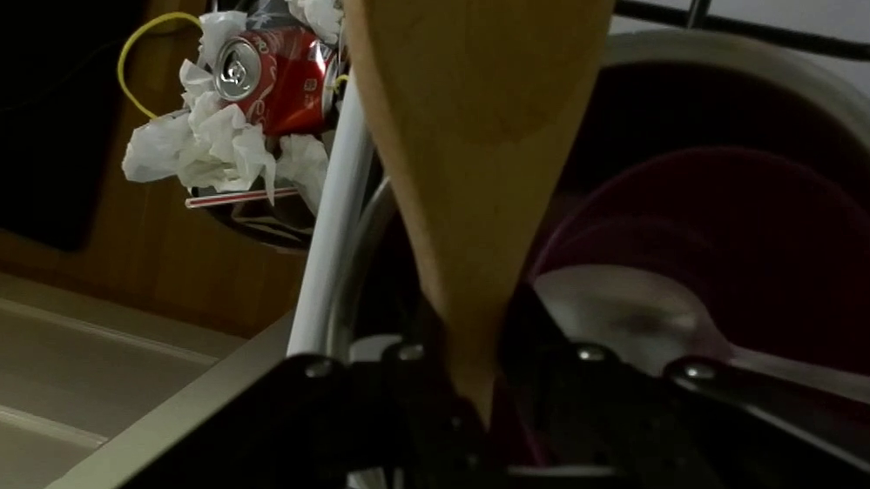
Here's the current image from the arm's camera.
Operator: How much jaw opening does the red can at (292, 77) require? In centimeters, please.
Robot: Just about 10.4 centimeters.
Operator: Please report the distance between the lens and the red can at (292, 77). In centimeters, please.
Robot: 57.2 centimeters, roughly.
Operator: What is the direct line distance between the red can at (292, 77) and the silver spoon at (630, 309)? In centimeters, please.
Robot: Close to 43.7 centimeters.
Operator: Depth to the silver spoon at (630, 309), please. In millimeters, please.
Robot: Looks like 197 millimeters.
